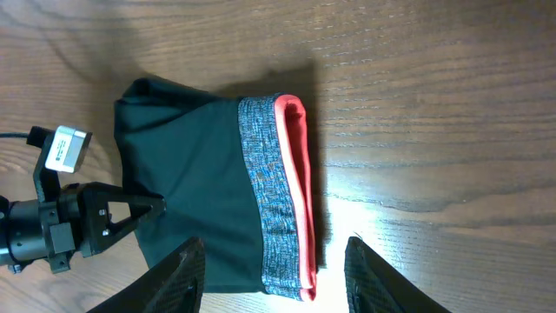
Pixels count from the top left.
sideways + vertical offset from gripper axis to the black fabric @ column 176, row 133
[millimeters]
99 millimeters to the left, 25 millimeters down
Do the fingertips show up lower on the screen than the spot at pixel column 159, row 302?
no
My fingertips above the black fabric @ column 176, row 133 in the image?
no
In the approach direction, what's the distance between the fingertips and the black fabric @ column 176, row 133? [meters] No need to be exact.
0.19 meters
